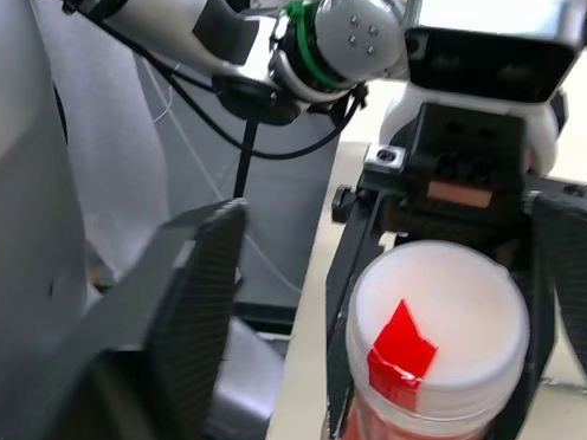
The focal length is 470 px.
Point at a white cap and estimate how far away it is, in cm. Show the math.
Location: (462, 299)
Edges: (437, 241), (437, 435)
Span in the image = 435 - 241 = 194 px
Real span ≈ 4.3 cm
Distance from the camera = focal length · real span / span in the image = 470 · 4.3 / 194 = 10.4 cm
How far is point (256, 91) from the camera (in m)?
0.324
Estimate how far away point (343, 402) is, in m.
0.113
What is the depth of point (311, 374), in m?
0.277
